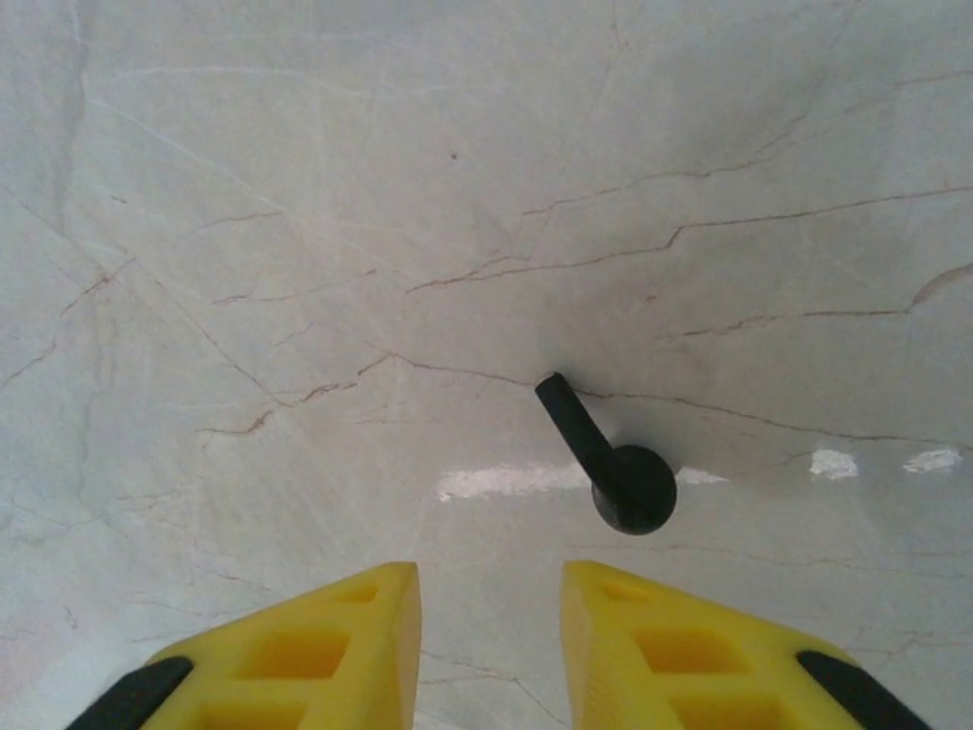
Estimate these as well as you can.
Trimming a strip off just one side edge, which side, right or left, would you crop to cut out the black earbud near (633, 482) but keep the small white blob near (832, 464)?
Left.
Suppose the robot is aiming for the black earbud near (633, 482) but is positioned above the small white blob near (832, 464) by mistake. To fix this, should it move left or right?
Left.
